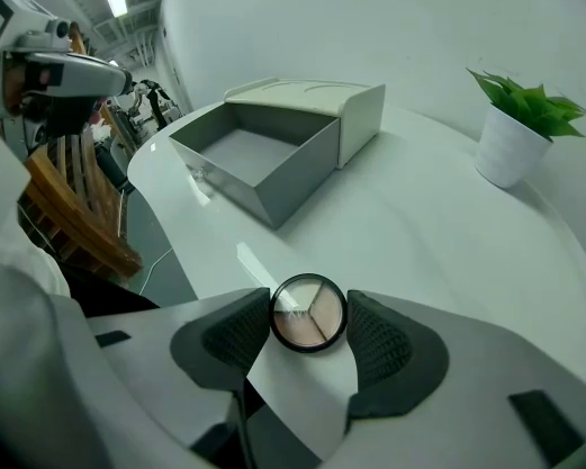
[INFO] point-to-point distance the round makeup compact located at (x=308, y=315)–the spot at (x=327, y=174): 6.1 inches
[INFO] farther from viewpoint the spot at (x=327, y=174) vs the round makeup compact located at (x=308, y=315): the spot at (x=327, y=174)
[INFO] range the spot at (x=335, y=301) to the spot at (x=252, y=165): 7.8 inches
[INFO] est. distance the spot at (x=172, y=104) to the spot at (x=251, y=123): 161.3 inches
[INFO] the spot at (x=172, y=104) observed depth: 99.0 inches
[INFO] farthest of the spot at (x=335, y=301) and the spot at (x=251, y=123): the spot at (x=251, y=123)
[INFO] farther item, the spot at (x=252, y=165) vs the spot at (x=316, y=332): the spot at (x=252, y=165)
